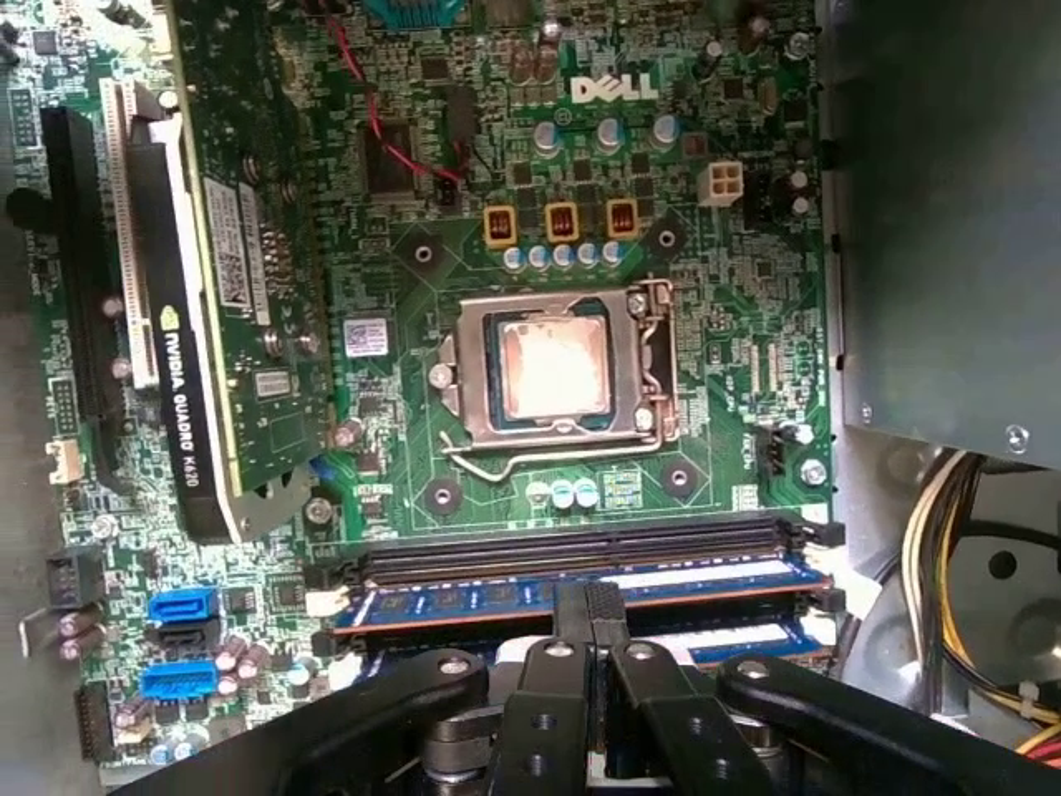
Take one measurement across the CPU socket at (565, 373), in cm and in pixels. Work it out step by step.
Actual span: about 7.4 cm
Edges: (435, 387), (675, 363)
Span in pixels = sqrt((675 - 435)^2 + (387 - 363)^2) = 241 px
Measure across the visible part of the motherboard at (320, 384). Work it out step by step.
Actual span: about 24.3 cm
Edges: (47, 392), (826, 370)
Span in pixels = sqrt((826 - 47)^2 + (392 - 370)^2) = 779 px
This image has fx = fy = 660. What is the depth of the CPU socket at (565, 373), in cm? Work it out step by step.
Distance from the camera = focal length * actual span / span in pixels = 660 * 7.4 / 241 = 20.3 cm
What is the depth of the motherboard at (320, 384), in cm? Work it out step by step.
Distance from the camera = focal length * actual span / span in pixels = 660 * 24.3 / 779 = 20.6 cm
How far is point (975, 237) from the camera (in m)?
0.152
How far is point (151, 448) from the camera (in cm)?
20.2
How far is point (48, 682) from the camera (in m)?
0.194
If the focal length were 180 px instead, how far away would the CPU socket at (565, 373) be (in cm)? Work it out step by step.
Distance from the camera = focal length * actual span / span in pixels = 180 * 7.4 / 241 = 5.5 cm
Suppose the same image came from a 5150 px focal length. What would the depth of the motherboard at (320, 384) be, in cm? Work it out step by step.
Distance from the camera = focal length * actual span / span in pixels = 5150 * 24.3 / 779 = 160.6 cm
